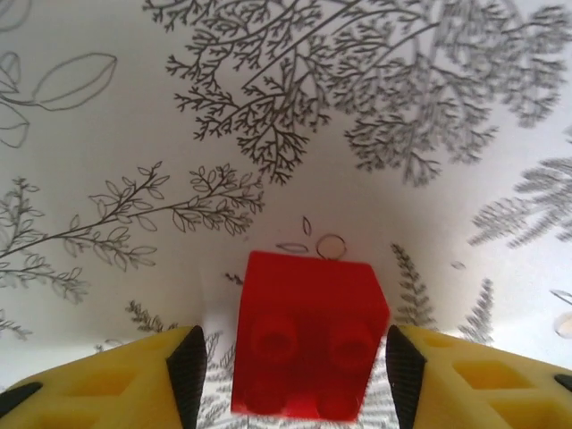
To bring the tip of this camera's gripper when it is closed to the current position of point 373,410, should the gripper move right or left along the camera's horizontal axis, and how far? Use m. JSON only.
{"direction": "right", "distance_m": 0.025}

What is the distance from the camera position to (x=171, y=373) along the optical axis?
0.226 ft

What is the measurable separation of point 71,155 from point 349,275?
0.070 metres

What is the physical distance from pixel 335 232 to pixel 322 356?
0.029 meters

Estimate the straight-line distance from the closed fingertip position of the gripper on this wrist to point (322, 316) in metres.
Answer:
0.025

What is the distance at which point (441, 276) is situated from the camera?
0.091 meters

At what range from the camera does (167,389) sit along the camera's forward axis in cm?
6.6

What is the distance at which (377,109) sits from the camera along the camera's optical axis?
7.5 centimetres

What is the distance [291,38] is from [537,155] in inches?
2.41

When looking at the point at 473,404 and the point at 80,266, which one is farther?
the point at 80,266

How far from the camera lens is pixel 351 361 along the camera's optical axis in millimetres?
75

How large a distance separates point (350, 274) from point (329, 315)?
14 millimetres

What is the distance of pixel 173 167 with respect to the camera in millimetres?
80

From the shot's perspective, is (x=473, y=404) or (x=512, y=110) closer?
(x=473, y=404)

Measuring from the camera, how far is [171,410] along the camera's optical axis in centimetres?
6.7

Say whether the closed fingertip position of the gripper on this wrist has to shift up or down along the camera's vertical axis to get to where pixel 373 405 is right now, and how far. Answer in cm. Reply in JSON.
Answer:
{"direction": "down", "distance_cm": 2.6}

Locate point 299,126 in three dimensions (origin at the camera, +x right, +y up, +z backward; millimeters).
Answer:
(2, 19, -76)

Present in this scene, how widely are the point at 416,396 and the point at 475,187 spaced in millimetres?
48

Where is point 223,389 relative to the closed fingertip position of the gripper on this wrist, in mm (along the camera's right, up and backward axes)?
(-22, -19, -13)

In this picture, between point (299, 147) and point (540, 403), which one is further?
point (299, 147)

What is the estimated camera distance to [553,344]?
10.0 centimetres

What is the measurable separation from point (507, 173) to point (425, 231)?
0.023 meters

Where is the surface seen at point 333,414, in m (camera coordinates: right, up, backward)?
(0.011, -0.048, -0.083)

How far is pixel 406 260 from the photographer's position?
0.089 meters

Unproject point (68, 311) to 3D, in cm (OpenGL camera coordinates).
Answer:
(-6.1, -2.7, -9.5)
